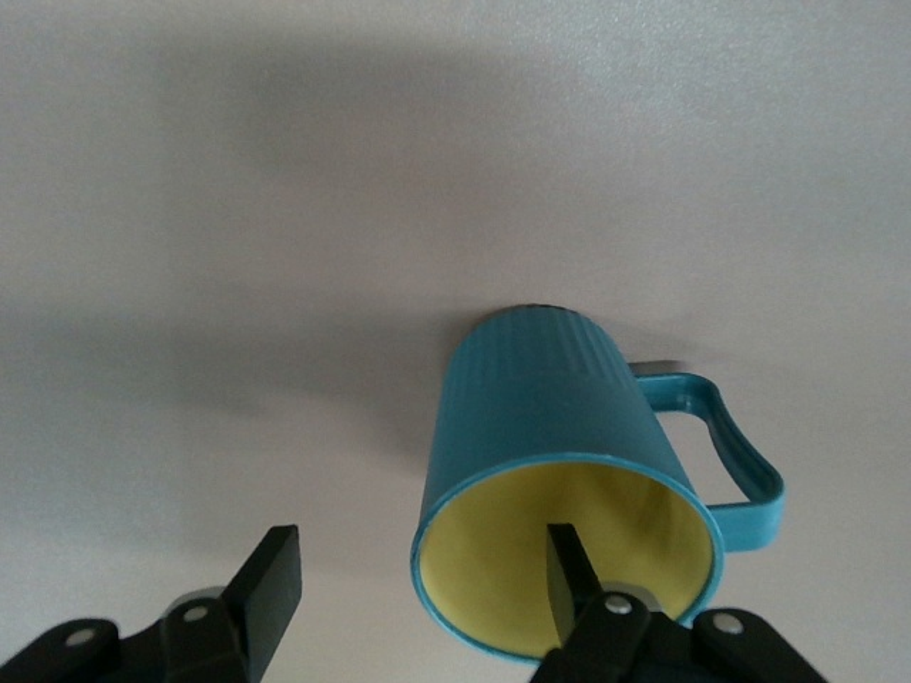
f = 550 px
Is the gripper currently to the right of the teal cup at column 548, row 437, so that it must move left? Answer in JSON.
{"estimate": false}

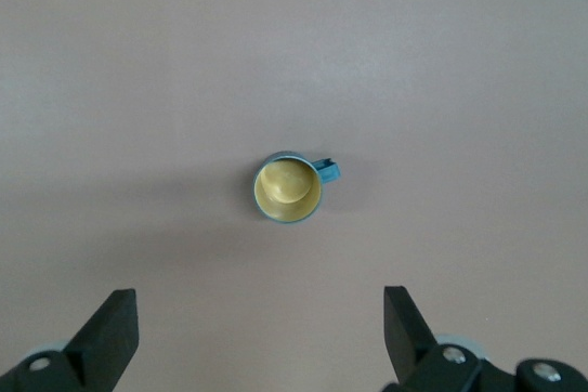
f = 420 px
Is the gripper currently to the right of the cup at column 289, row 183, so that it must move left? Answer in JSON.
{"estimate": false}

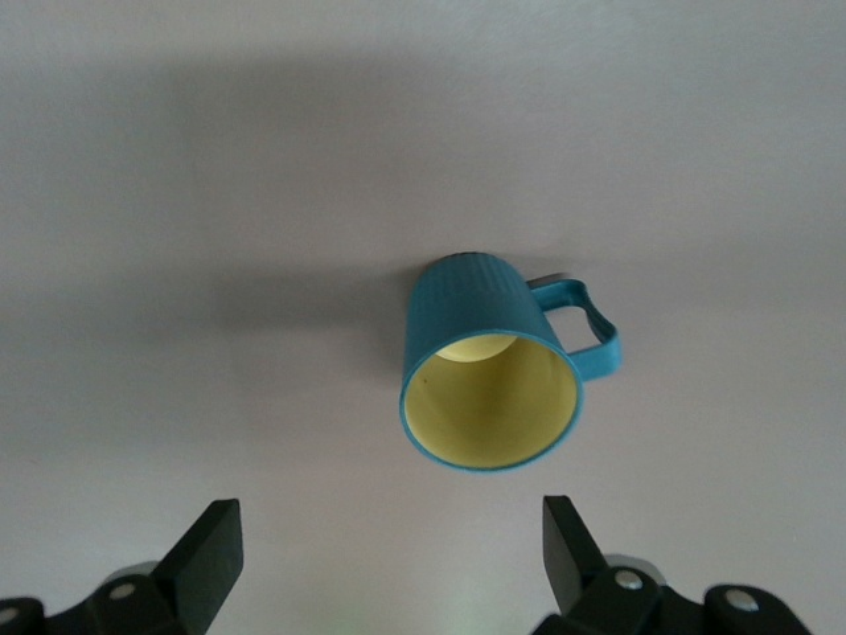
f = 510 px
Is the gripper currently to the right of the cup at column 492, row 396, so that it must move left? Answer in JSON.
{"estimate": false}

